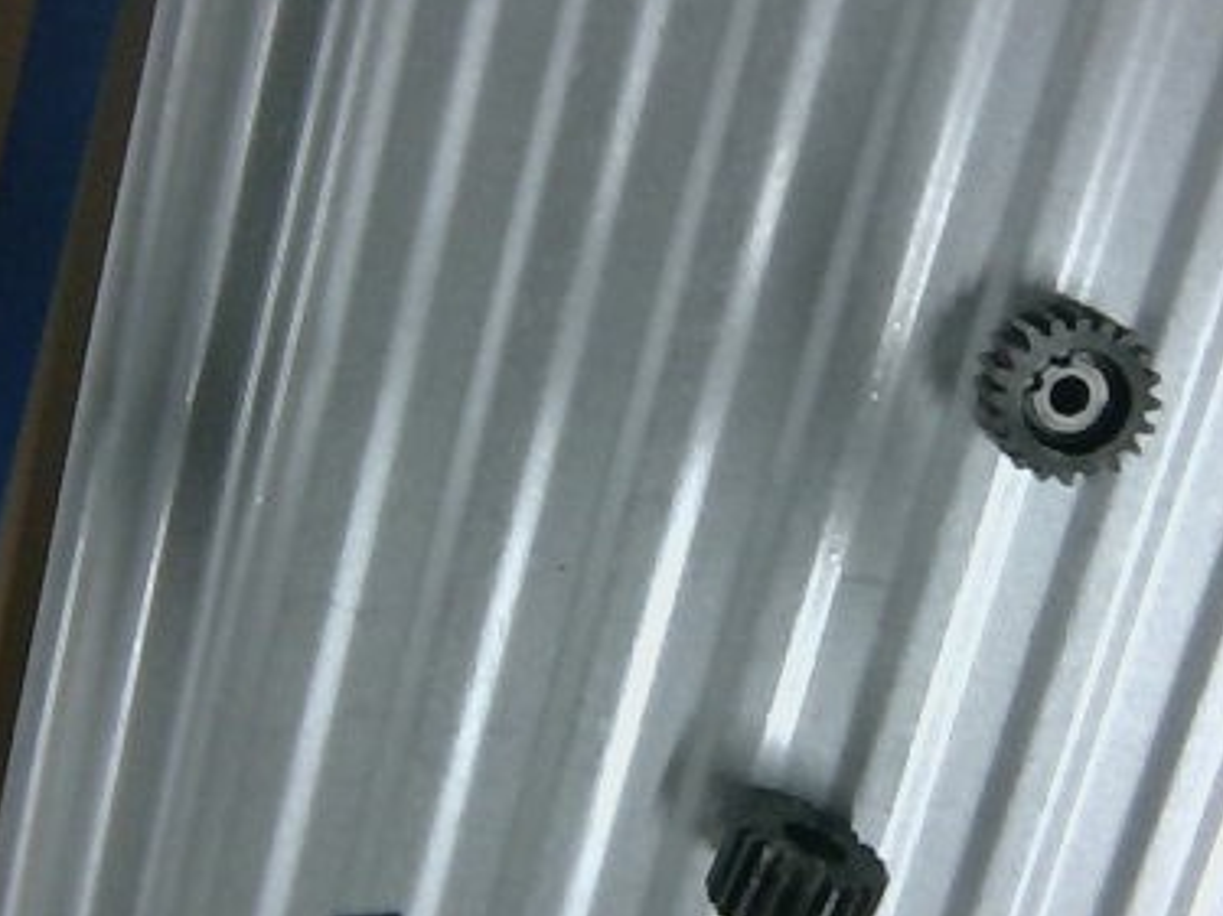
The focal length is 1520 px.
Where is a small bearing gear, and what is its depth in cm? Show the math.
Location: (1064, 386)
Endpoints: (1003, 326), (1128, 451)
Span in pixels = sqrt((1128 - 1003)**2 + (451 - 326)**2) = 177 px
Physical span ~ 2.1 cm
Distance from the camera = focal length * physical span / span in pixels = 1520 * 2.1 / 177 = 18.0 cm
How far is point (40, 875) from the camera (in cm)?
20.3
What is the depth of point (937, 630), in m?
0.20
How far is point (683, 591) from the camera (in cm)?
20.1
